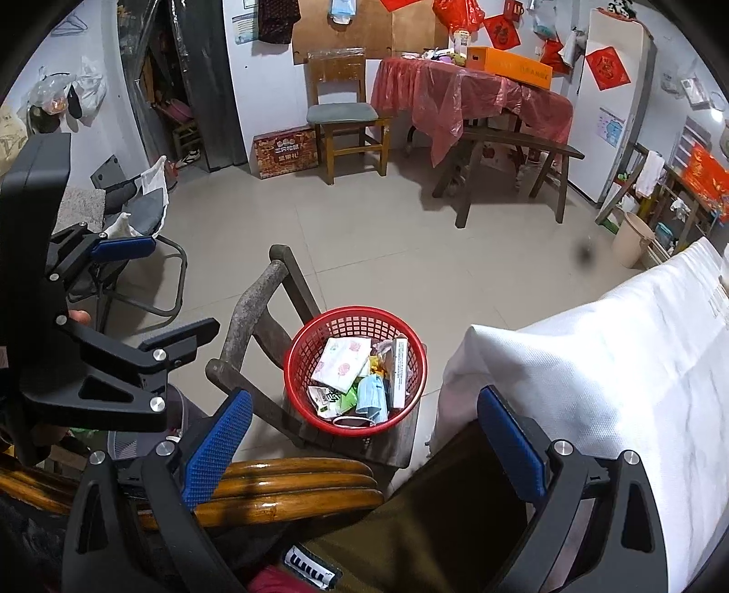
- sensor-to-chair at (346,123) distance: 1.26m
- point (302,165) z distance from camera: 1.68m
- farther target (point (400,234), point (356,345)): point (400,234)
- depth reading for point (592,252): 1.27m
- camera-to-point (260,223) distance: 1.33m
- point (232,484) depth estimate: 0.13m
